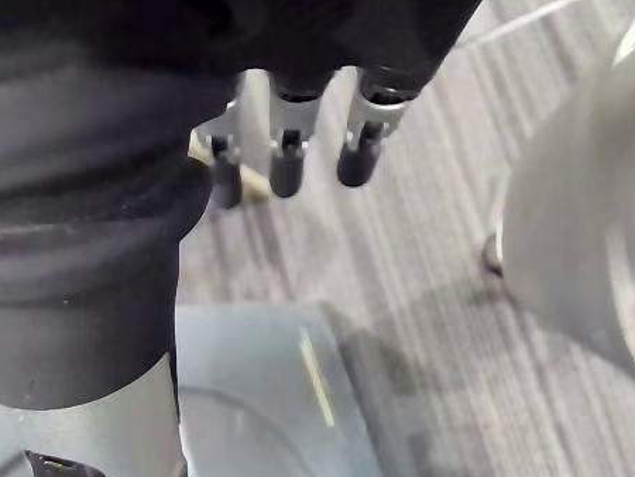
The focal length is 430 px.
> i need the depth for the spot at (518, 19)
About 56.8 centimeters from the camera.
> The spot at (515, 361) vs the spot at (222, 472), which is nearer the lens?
It looks like the spot at (222, 472) is nearer.
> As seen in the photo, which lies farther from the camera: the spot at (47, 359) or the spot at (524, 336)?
Looks like the spot at (524, 336).
